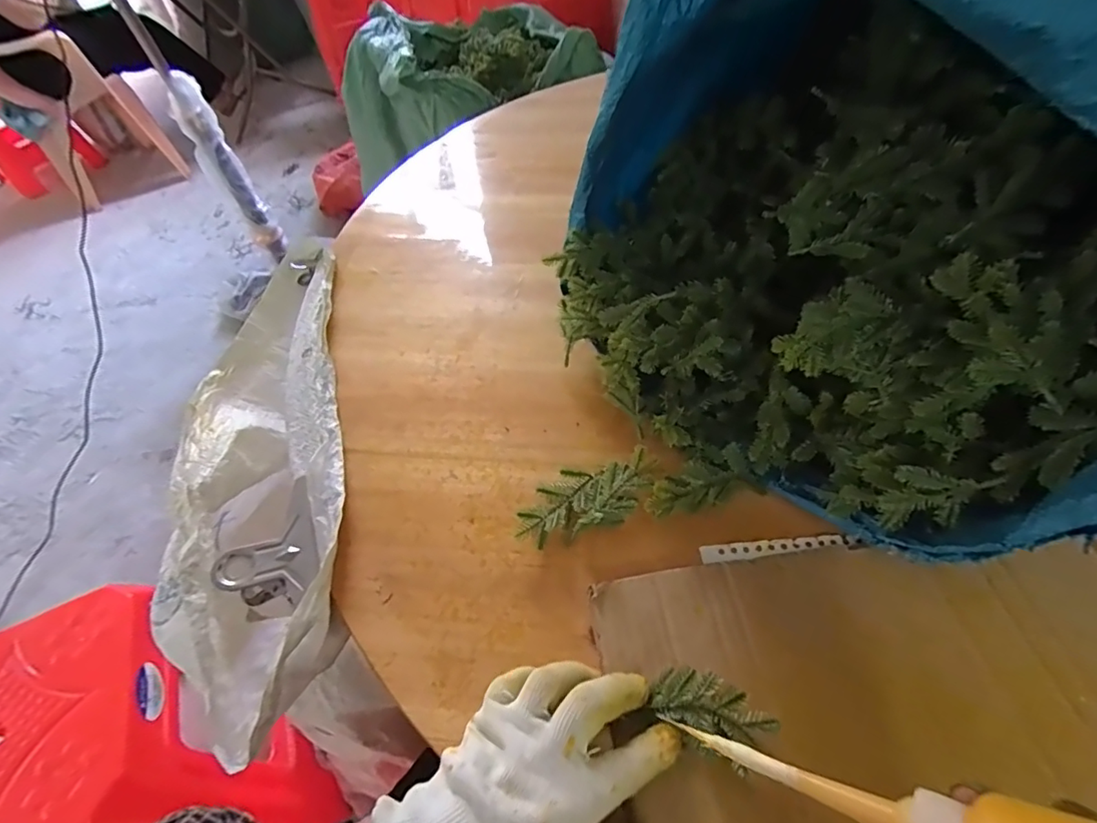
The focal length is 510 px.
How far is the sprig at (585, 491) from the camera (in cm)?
36.9
